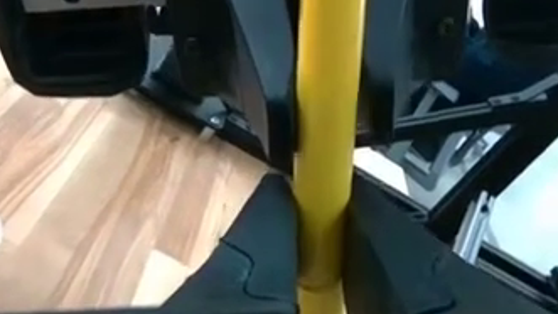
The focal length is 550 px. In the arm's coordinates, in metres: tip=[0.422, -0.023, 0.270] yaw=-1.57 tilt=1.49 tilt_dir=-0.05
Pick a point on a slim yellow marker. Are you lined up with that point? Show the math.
Slim yellow marker: at (338, 58)
Going straight down, the gripper lands: below the picture
Offset right in the picture ≈ -0.021 m
Offset up in the picture ≈ -0.013 m (measured in the arm's xy plane; from this camera angle, the point appears above the landing spot)
Picture right, in the arm's axes = (cos(yaw), sin(yaw)) = (cos(-1.57), sin(-1.57)) = (0.001, -1.000)
Picture up, in the arm's axes = (-sin(yaw), cos(yaw)) = (1.000, 0.001)
Move = offset right × picture right + offset up × picture up = -0.021 × (0.001, -1.000) + (-0.013) × (1.000, 0.001) = (-0.013, 0.021) m
Target = tip + move = (0.422, -0.023) + (-0.013, 0.021) = (0.409, -0.002) m
Length of the move = √((-0.013)² + 0.021²) = 0.025 m
Lined up (within 0.02 m)? 0.025 ≥ 0.02, so no
